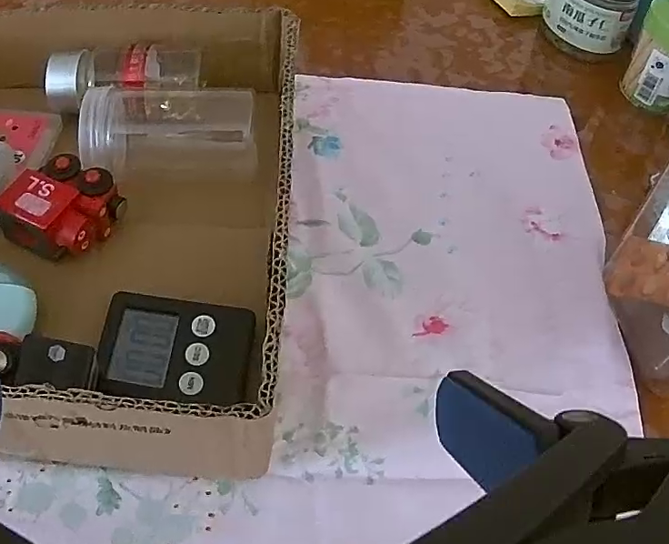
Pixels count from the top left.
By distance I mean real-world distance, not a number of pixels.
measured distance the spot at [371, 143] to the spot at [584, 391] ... 19.4 cm
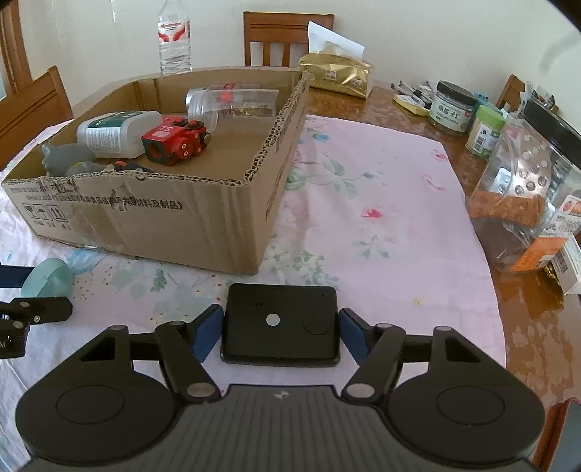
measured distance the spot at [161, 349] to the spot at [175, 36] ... 53.0 cm
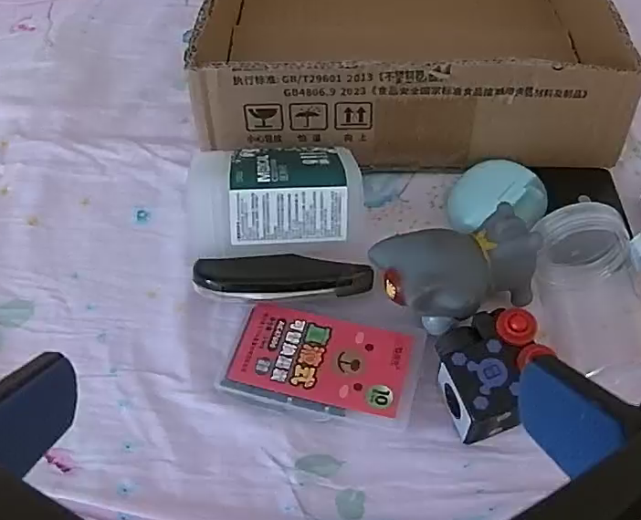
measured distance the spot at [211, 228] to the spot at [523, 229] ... 14.6 cm
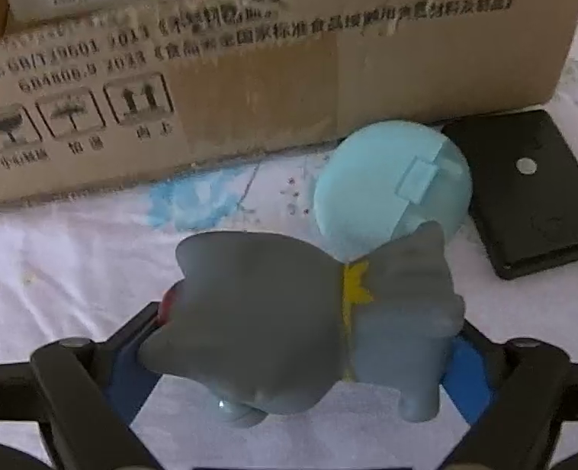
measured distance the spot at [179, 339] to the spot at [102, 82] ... 9.1 cm
